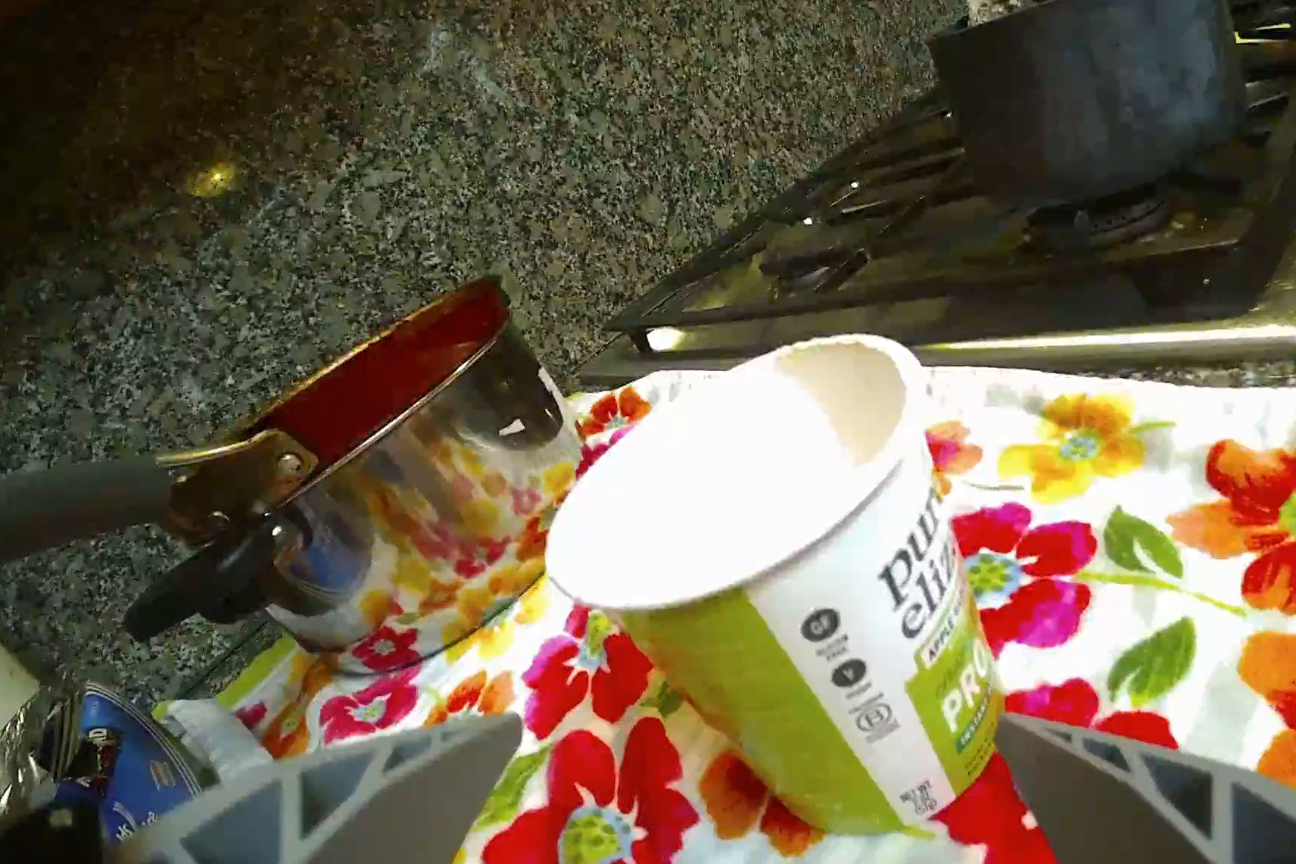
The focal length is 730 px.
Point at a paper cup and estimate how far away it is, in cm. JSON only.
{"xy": [853, 630], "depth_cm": 13.1}
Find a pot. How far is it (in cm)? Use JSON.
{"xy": [1095, 87], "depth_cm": 29.9}
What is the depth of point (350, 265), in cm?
52.3
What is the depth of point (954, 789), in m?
0.167
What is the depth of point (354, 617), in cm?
32.0
